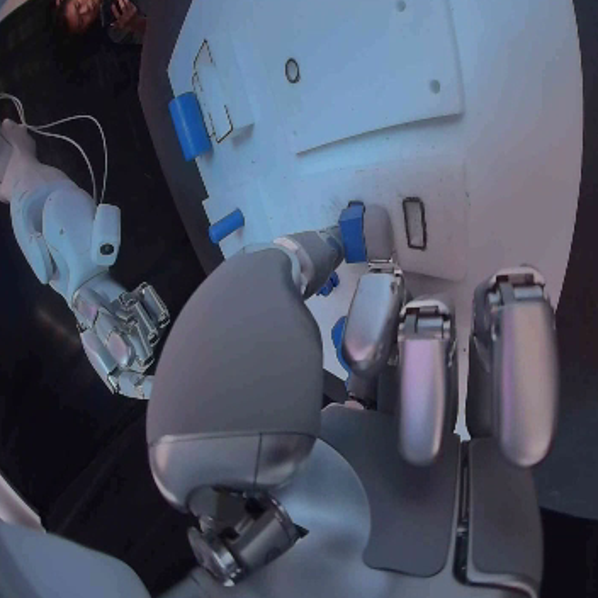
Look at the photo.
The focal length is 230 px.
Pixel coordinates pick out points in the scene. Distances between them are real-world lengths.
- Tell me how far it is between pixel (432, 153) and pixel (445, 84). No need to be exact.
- 3 centimeters.
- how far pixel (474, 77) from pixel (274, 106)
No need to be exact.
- 12 centimeters.
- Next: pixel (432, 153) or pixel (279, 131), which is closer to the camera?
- Pixel (432, 153).
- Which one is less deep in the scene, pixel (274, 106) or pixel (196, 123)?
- Pixel (274, 106).
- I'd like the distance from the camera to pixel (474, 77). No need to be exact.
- 5 centimeters.
